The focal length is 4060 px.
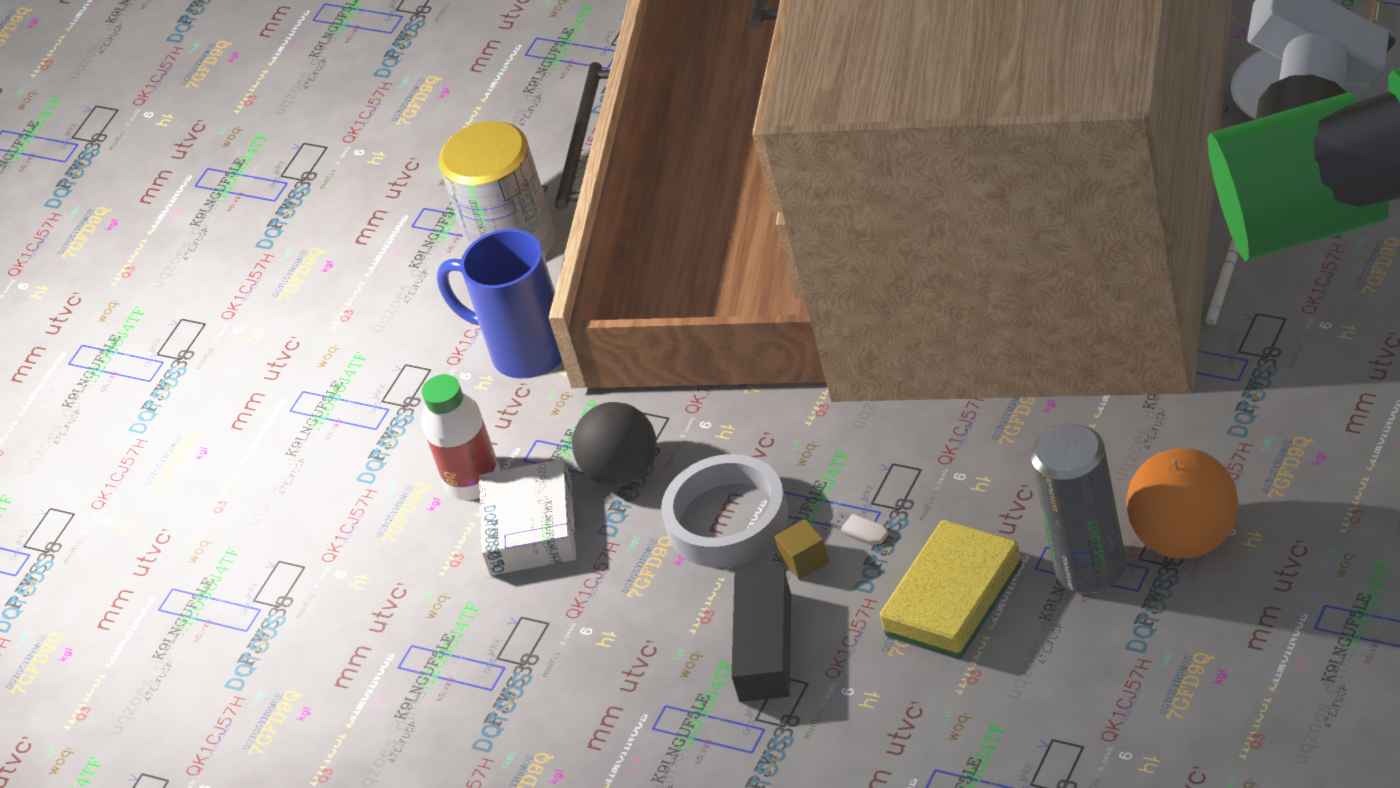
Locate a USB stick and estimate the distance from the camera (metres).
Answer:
[860, 528], 3.060 metres

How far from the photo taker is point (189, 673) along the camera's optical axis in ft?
10.19

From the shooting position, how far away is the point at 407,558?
10.310 ft

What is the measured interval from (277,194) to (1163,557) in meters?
0.90

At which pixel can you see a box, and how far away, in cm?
[527, 517], 310.8 cm

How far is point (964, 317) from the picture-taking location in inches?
121.03

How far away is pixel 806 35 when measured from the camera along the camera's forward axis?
3.03 meters

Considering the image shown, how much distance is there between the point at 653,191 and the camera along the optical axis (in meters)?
3.36

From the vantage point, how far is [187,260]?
11.263 feet

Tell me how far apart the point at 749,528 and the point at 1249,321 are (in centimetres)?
42.5

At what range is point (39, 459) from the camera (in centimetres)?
330.1

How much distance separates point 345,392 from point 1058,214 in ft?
2.10

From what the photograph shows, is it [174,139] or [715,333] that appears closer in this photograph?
[715,333]

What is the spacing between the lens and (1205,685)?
289.9cm

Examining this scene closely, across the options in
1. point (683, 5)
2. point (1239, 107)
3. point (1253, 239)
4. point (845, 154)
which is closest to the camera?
point (1253, 239)

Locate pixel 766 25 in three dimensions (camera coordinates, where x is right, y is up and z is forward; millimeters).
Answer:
(57, 315, 3476)

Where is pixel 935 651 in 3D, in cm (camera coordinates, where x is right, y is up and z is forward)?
(17.2, -18.8, 296.9)

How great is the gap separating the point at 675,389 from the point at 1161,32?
503mm
